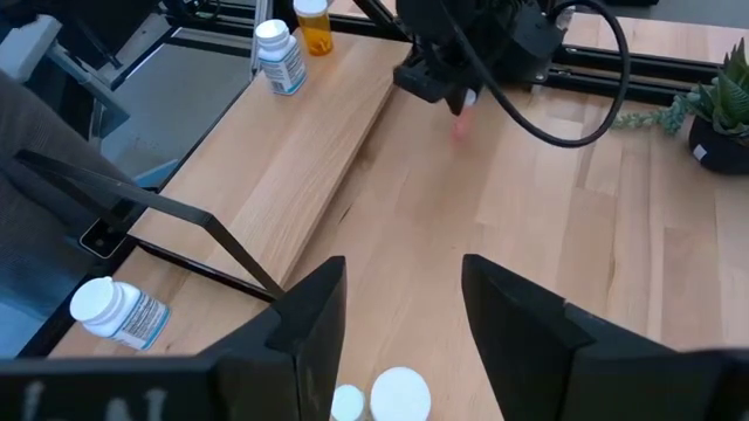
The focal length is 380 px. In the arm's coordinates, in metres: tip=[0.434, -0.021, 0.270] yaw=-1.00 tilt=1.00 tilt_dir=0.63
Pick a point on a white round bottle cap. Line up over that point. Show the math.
White round bottle cap: pixel (399, 397)
Spot straight below the gripper: (416, 401)
Error right in the picture ≈ -0.012 m
Error up in the picture ≈ 0.003 m
Picture right, in the arm's axes = (cos(yaw), sin(yaw)) = (cos(-1.00), sin(-1.00)) = (0.540, -0.841)
Picture up, in the arm's axes = (-sin(yaw), cos(yaw)) = (0.841, 0.540)
Move = error right · picture right + error up · picture up = -0.012 · (0.540, -0.841) + 0.003 · (0.841, 0.540) = (-0.004, 0.012) m
Goal = tip + move = (0.434, -0.021) + (-0.004, 0.012) = (0.430, -0.009) m
Length of the move = √((-0.004)² + 0.012²) = 0.013 m
Lined up already (within 0.02 m)? 0.013 < 0.02, so yes
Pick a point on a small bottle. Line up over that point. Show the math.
Small bottle: pixel (121, 315)
Spot straight below the gripper: (416, 401)
Error right in the picture ≈ -0.268 m
Error up in the picture ≈ 0.077 m
Picture right, in the arm's axes = (cos(yaw), sin(yaw)) = (cos(-1.00), sin(-1.00)) = (0.540, -0.841)
Picture up, in the arm's axes = (-sin(yaw), cos(yaw)) = (0.841, 0.540)
Move = error right · picture right + error up · picture up = -0.268 · (0.540, -0.841) + 0.077 · (0.841, 0.540) = (-0.080, 0.267) m
Goal = tip + move = (0.434, -0.021) + (-0.080, 0.267) = (0.354, 0.246) m
Length of the move = √((-0.080)² + 0.267²) = 0.279 m
Lined up already (within 0.02 m)? 0.279 ≥ 0.02, so no
